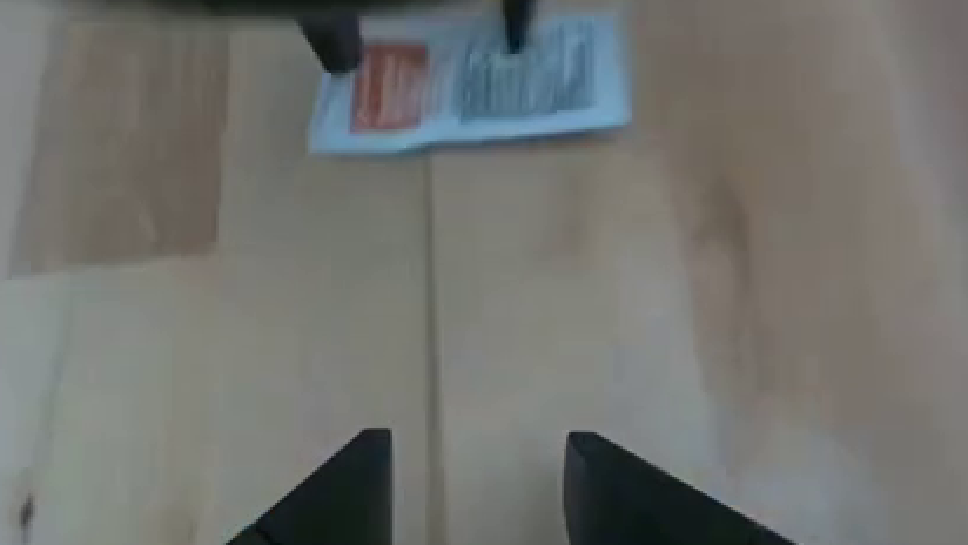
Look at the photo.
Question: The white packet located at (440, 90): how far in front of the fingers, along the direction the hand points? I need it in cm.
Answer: around 7.0 centimeters

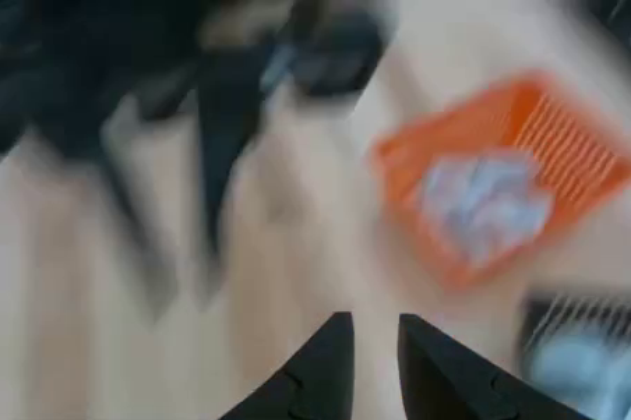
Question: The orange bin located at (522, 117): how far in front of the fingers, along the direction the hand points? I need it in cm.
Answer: around 26.7 centimeters

